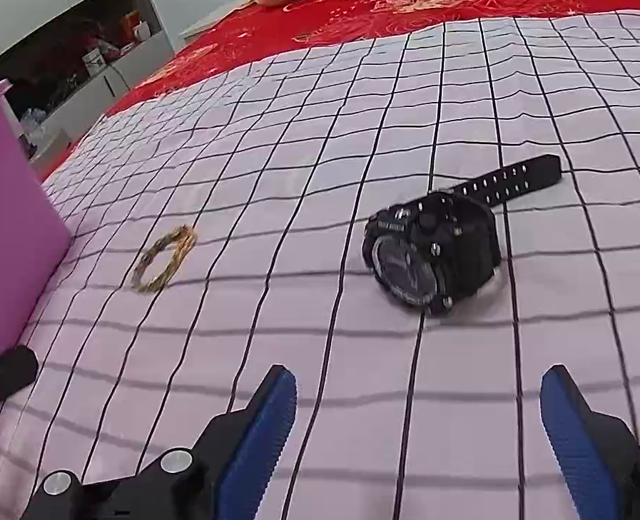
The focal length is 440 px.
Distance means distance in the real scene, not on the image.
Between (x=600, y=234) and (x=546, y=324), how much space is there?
0.07 meters

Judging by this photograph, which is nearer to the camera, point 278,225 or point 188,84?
point 278,225

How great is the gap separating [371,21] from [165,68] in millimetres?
537

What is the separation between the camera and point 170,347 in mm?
256

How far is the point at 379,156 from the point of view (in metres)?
0.32

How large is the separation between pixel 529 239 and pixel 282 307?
14.1 cm

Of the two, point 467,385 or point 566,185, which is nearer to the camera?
point 467,385

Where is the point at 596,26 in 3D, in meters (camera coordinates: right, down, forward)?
(0.318, -0.295, 0.402)

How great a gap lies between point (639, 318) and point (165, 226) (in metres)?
0.34

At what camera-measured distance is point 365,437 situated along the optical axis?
17.5 centimetres

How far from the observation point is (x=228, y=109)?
19.56 inches

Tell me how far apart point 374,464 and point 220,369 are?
0.339ft

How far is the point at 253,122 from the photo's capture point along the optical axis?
442 mm

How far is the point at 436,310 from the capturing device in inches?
8.08

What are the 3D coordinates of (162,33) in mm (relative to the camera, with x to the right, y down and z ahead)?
(-937, -1225, 2097)

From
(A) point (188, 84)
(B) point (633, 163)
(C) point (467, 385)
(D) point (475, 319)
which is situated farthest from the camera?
(A) point (188, 84)

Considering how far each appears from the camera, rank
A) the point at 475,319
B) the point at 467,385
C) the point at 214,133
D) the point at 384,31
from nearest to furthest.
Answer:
the point at 467,385, the point at 475,319, the point at 214,133, the point at 384,31

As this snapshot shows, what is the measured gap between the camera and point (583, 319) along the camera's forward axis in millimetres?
171

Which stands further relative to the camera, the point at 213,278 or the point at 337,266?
the point at 213,278

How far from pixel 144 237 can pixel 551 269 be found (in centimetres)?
31.0

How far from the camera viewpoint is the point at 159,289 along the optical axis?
299mm

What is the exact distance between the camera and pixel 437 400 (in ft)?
0.57

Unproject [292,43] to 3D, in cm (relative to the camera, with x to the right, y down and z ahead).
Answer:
(-6.2, -35.9, 67.1)
